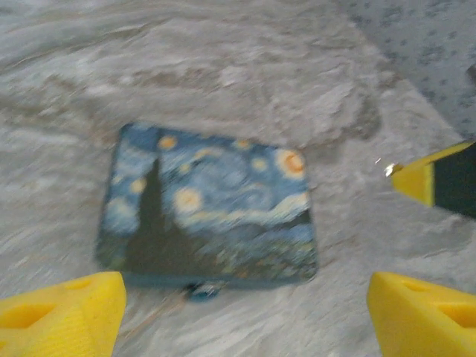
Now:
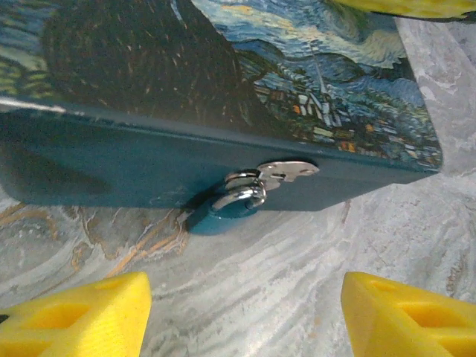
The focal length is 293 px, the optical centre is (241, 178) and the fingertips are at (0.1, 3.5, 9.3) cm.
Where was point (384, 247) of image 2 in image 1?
[322, 316]
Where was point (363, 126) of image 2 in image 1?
[254, 263]
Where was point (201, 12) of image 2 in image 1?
[176, 224]
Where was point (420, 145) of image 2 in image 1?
[297, 267]
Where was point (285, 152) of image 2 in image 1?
[208, 279]
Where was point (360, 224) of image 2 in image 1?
[302, 300]
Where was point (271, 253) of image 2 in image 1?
[233, 315]
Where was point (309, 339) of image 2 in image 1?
out of view
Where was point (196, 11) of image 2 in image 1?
[175, 224]
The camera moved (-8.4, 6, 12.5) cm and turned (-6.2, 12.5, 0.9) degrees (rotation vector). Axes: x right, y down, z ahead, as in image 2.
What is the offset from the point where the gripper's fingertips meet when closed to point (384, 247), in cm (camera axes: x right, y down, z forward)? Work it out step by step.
Match in image 1: (322, 316)
Lens distortion: small
With the camera's turn undone = (322, 316) rotated by (6.2, -12.5, -0.9) degrees = (256, 274)
Disparity in x = 256 - 384 = -128 px
Pixels from centre = 256 - 241 = 15 px
Depth = (focal length · move right - pixels from centre · move ahead) / disparity = (293 · (-8.4) - 15 · 12.5) / (-128) = (-2461.2 - 187.5) / (-128) = -2648.7 / (-128) = 20.7 cm
Right of the camera = (x - centre x) · depth / focal length = (384 - 241) · 20.7 / 293 = 10.1 cm
Down from the camera = (y - centre y) · depth / focal length = (247 - 178) · 20.7 / 293 = 4.9 cm
Offset = (right, down, depth) - fingertips = (10.1, 4.9, 20.7) - (0.1, 3.5, 9.3) = (10.0, 1.4, 11.4) cm
Would closing now pinch that exact spot? no
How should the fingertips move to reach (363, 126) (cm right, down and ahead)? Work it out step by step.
Match in image 1: (254, 263)
Lens distortion: small
With the camera's turn undone = (254, 263) rotated by (6.2, -12.5, -0.9) degrees = (191, 231)
Disparity in x = 191 - 363 = -172 px
Pixels from centre = 191 - 241 = -50 px
Depth = (focal length · move right - pixels from centre · move ahead) / disparity = (293 · (-8.4) - (-50) · 12.5) / (-172) = (-2461.2 - (-625)) / (-172) = -1836.2 / (-172) = 10.7 cm
Right of the camera = (x - centre x) · depth / focal length = (363 - 241) · 10.7 / 293 = 4.5 cm
Down from the camera = (y - centre y) · depth / focal length = (126 - 178) · 10.7 / 293 = -1.9 cm
Offset = (right, down, depth) - fingertips = (4.5, -1.9, 10.7) - (0.1, 3.5, 9.3) = (4.4, -5.4, 1.4) cm
Would closing now pinch that exact spot? no
